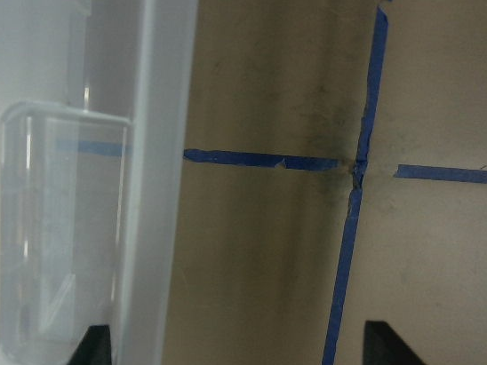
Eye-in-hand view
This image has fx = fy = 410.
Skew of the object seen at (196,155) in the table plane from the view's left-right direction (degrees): 5 degrees
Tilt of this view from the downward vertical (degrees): 14 degrees
